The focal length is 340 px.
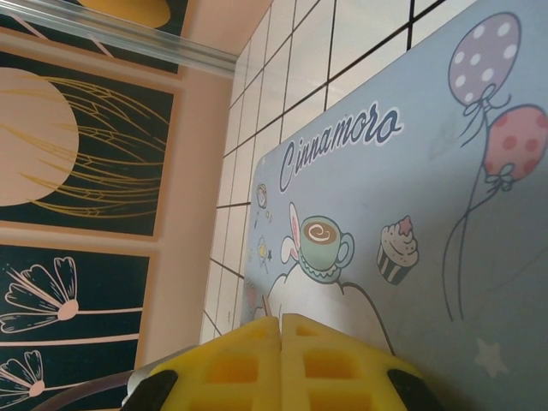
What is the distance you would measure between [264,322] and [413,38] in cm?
19.5

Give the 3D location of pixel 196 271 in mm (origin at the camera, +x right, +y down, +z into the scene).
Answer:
(-165, 134, 721)

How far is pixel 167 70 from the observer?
0.718 meters

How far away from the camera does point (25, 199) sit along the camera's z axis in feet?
2.051

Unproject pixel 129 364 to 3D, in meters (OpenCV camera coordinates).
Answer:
(-0.291, 0.314, 0.679)

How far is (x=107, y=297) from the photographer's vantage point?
0.668 metres

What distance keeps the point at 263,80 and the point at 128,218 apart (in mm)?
402

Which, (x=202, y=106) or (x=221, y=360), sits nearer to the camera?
(x=221, y=360)

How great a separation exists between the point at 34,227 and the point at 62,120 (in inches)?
8.30

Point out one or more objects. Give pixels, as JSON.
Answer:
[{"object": "box lid", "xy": [411, 171]}, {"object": "key", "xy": [266, 305]}]

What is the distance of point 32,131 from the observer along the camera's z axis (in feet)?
2.070

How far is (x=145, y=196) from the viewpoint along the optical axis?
698 mm

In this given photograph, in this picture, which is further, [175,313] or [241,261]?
[175,313]

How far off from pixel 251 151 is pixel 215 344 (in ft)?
1.431

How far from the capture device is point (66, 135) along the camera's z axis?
0.651 metres

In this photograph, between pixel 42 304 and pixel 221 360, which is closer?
pixel 221 360

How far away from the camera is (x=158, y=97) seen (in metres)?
0.712

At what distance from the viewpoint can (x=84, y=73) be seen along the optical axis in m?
0.662
